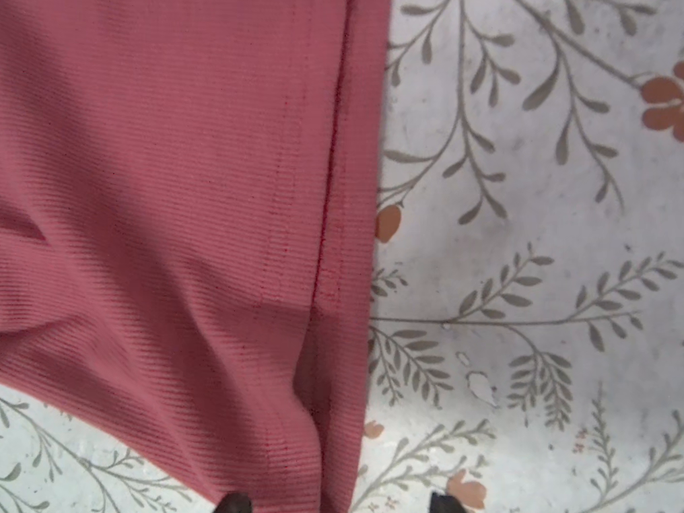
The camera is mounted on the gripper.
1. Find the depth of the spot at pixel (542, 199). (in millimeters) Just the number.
124
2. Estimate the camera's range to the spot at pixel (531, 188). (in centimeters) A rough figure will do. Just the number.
12
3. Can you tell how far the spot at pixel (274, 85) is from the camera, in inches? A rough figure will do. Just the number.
5
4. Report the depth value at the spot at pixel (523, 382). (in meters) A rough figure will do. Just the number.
0.13
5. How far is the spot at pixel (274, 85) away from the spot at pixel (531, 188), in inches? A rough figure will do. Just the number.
3
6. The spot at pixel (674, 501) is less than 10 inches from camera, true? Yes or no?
Yes
